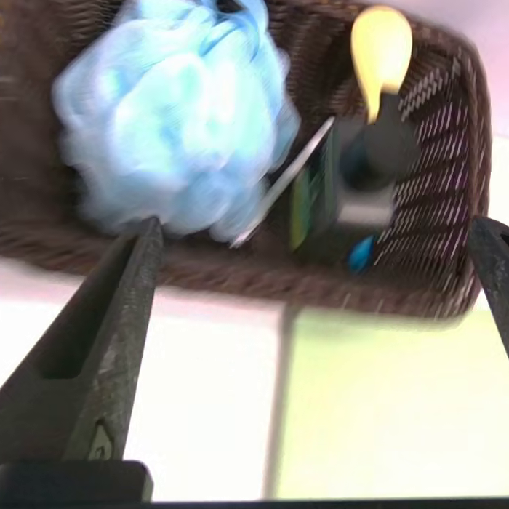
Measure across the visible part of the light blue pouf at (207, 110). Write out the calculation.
True size ≈ 13.5 cm
Endpoints: (61, 137), (288, 96)
Size in pixels = √((288 − 61)² + (137 − 96)²) = 231 px
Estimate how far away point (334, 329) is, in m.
0.355
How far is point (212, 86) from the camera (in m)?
0.235
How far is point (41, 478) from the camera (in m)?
0.057
